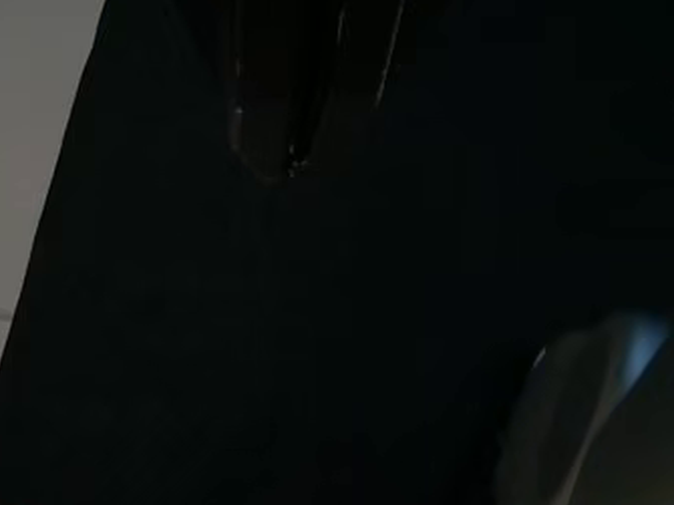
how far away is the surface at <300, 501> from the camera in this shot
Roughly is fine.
The surface at <300, 501> sits about 60 cm away.
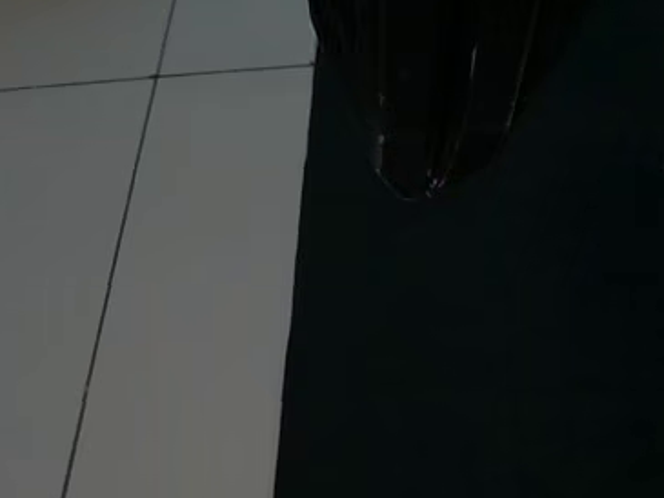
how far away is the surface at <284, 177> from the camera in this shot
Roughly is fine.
The surface at <284, 177> sits about 79 cm away.
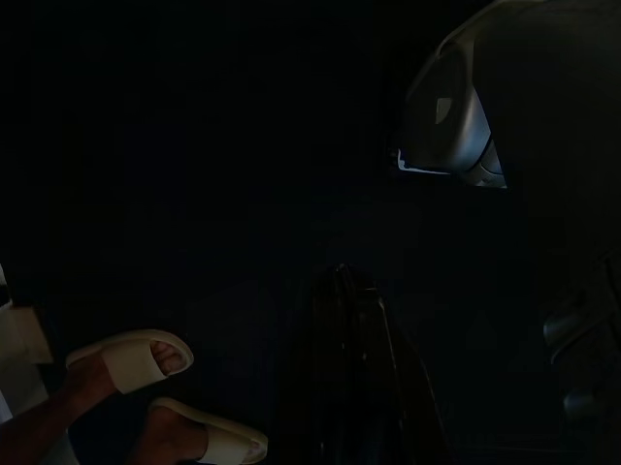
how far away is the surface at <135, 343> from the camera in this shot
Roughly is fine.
The surface at <135, 343> sits about 67 cm away.
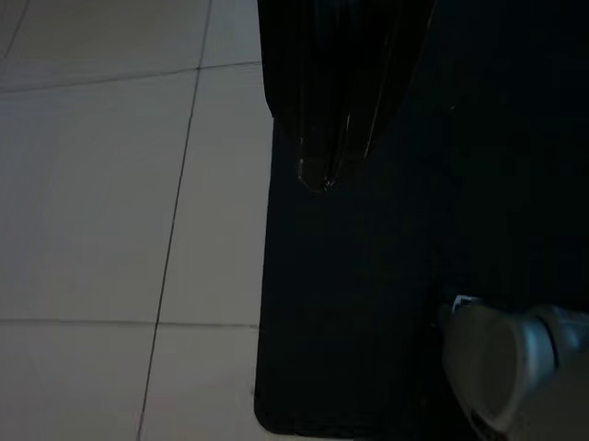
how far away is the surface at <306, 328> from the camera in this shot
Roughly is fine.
The surface at <306, 328> sits about 61 cm away.
